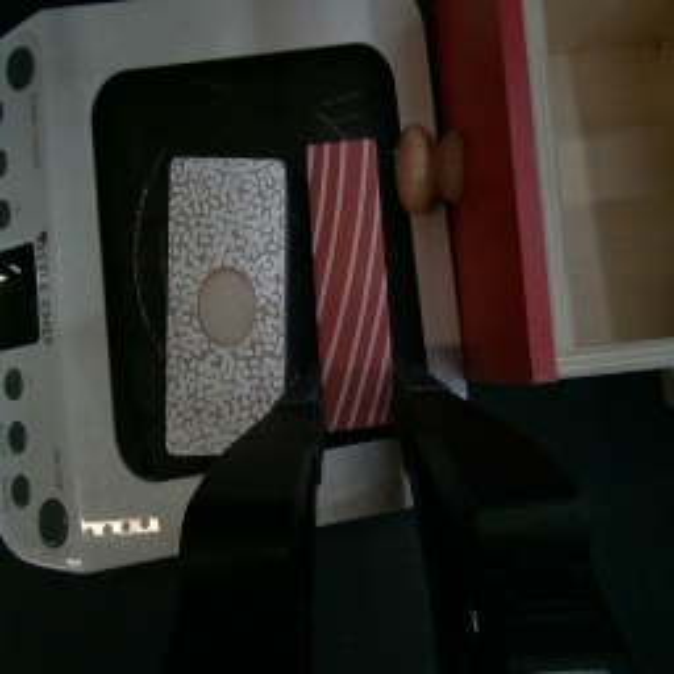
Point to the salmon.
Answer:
[354,264]

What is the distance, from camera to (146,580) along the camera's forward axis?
0.162m

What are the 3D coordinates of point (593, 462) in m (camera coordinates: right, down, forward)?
(0.109, 0.041, 0.175)

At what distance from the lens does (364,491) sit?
0.150 m

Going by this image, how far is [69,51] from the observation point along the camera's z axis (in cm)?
15.6

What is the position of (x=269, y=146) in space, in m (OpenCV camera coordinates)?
(-0.028, -0.057, 0.166)

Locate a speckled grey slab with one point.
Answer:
(225, 290)

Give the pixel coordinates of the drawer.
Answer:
[485, 185]

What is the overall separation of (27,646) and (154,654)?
0.048 m

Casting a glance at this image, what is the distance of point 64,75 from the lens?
6.12 inches

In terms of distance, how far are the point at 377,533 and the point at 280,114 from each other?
5.26 inches

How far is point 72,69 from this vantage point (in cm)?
15.6

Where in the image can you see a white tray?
(267, 67)

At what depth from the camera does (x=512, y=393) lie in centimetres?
17.4

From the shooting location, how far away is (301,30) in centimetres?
16.2

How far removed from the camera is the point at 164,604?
0.162 metres
